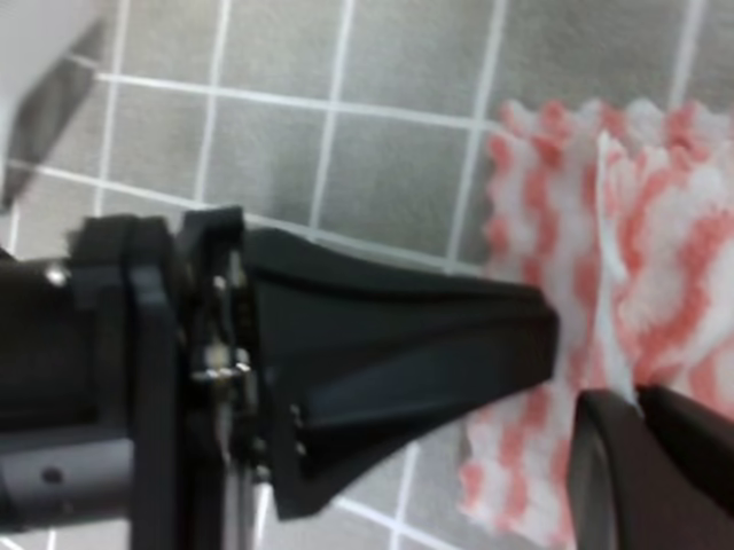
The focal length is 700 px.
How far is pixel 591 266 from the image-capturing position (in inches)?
6.67

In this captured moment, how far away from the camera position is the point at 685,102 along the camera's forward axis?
16.2 cm

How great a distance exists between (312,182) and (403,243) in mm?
36

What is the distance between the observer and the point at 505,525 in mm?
182

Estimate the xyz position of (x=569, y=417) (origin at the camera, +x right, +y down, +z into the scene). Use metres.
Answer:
(0.052, 0.030, 0.172)

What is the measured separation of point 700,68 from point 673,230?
4.6 cm

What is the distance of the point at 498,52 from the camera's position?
0.18m

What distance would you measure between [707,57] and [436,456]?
120 mm

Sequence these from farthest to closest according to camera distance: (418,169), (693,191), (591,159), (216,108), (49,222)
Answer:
(49,222)
(216,108)
(418,169)
(591,159)
(693,191)

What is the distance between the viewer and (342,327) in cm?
13.8

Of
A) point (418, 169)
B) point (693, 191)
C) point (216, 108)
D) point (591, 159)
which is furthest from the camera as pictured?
point (216, 108)

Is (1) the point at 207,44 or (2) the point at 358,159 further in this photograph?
(1) the point at 207,44

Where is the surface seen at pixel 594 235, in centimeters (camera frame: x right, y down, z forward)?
(5.8, -1.4, 16.9)

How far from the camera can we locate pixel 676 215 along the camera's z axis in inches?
5.60

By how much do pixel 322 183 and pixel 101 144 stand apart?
0.10 meters

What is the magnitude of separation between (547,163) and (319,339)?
0.08 m

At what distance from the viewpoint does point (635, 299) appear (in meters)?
0.14

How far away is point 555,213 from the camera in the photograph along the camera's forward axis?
6.96 inches

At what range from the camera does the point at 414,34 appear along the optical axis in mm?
196

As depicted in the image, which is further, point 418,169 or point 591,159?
point 418,169

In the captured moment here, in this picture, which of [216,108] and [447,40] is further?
[216,108]

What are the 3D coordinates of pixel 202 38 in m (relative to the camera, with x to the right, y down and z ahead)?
(-0.051, -0.085, 0.234)

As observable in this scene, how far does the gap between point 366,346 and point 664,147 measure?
3.42 inches
